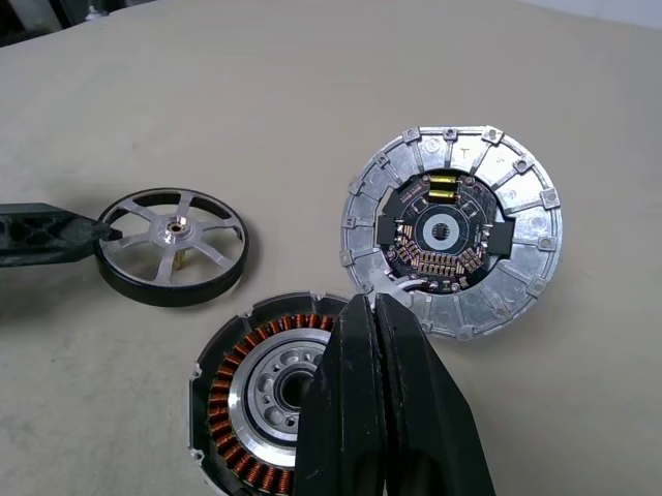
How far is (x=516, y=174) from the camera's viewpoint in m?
0.155

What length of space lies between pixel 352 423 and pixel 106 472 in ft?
0.456

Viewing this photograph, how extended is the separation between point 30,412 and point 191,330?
0.074 metres

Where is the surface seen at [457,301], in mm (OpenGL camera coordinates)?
(53, -22, -164)

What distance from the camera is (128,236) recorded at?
0.224 metres

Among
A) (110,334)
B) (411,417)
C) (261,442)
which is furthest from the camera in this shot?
(110,334)

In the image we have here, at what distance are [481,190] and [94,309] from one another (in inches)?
7.75

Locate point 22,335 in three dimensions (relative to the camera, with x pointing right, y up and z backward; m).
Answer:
(-0.152, -0.045, -0.202)

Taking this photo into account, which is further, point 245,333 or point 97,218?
point 97,218

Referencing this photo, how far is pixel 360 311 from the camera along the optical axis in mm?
86

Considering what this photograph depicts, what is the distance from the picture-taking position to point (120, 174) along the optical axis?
28.6 centimetres

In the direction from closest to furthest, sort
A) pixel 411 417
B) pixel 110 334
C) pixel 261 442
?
pixel 411 417, pixel 261 442, pixel 110 334

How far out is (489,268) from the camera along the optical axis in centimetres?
16.2

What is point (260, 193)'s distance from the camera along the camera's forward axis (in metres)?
0.259

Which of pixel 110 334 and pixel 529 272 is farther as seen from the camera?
pixel 110 334

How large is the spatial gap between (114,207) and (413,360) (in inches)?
8.46

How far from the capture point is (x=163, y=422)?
16.6cm

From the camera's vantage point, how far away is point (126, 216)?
245mm

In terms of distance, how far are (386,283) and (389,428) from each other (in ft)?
0.369

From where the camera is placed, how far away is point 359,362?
7.2 centimetres

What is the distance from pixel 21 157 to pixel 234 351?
0.883 ft

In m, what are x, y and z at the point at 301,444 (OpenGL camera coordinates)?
(-0.004, -0.030, -0.061)

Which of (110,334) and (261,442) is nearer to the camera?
(261,442)
